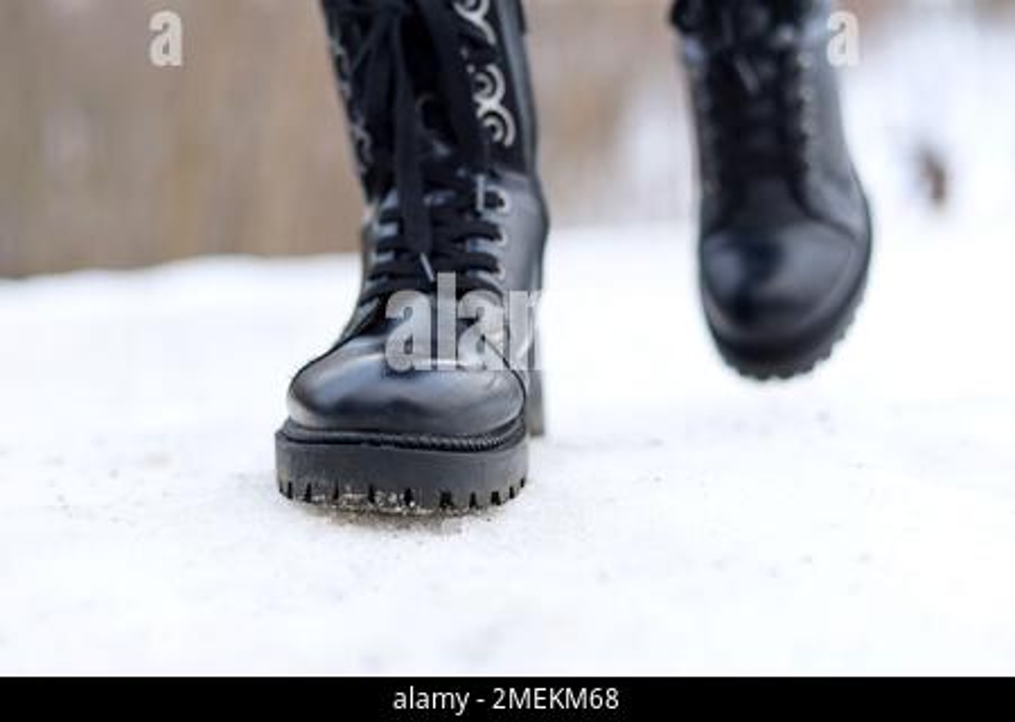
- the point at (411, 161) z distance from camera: 0.86 metres
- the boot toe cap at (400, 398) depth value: 0.78 metres
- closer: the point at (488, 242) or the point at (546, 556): the point at (546, 556)
